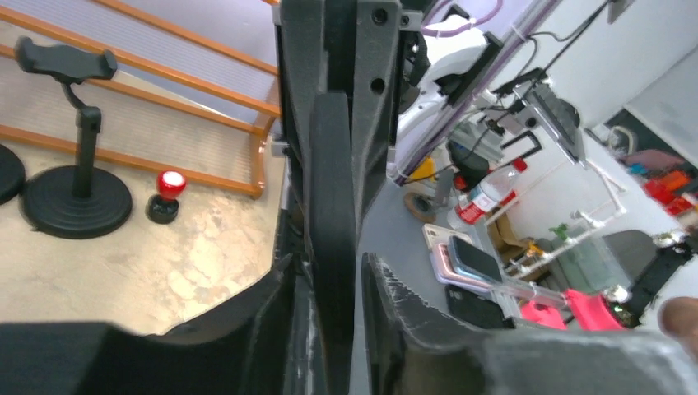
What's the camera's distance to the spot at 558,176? 227.1 centimetres
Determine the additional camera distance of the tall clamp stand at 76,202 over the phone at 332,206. 32.4 centimetres
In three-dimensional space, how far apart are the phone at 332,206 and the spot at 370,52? 10.1 centimetres
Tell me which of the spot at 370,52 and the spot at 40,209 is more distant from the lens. the spot at 40,209
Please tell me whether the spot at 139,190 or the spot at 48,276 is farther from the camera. the spot at 139,190
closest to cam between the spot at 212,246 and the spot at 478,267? the spot at 212,246
